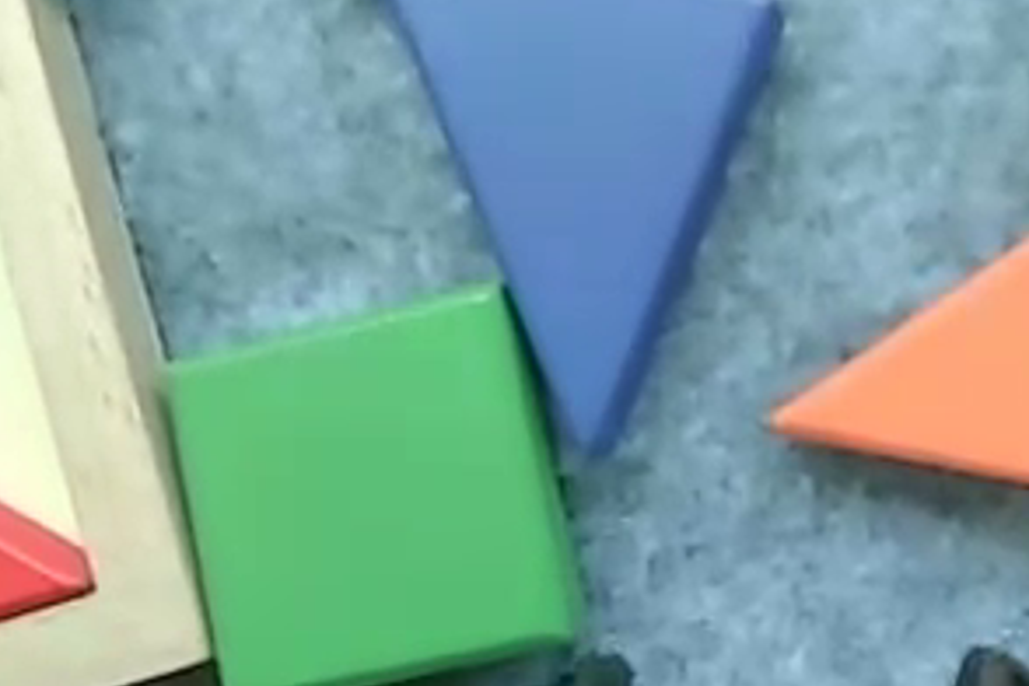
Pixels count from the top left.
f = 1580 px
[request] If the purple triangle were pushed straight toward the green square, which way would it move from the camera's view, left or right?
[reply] Left.
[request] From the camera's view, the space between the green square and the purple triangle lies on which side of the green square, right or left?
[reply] Right.
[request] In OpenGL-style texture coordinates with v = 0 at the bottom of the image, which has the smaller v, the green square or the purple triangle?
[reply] The green square.
